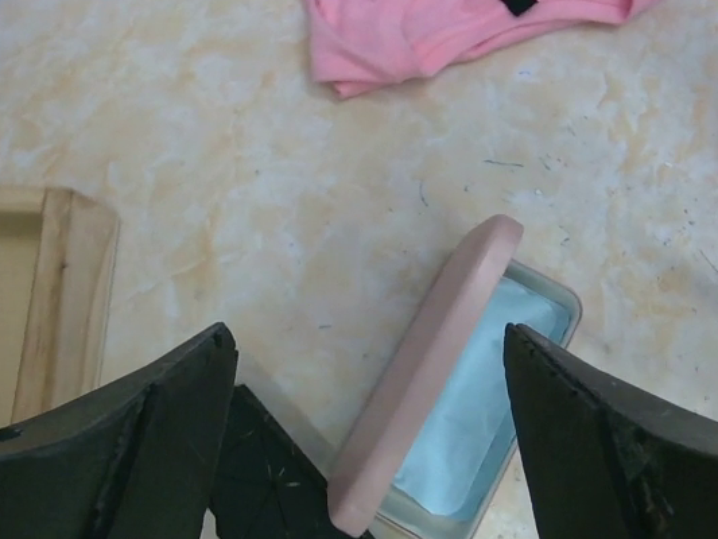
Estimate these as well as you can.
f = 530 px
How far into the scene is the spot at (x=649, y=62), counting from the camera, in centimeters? 34.1
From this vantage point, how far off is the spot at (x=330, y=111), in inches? 13.8
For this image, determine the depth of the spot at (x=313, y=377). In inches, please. 12.4
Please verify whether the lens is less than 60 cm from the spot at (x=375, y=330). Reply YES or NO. YES.
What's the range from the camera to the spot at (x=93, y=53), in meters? 0.373
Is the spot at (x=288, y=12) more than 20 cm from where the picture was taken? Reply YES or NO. YES.
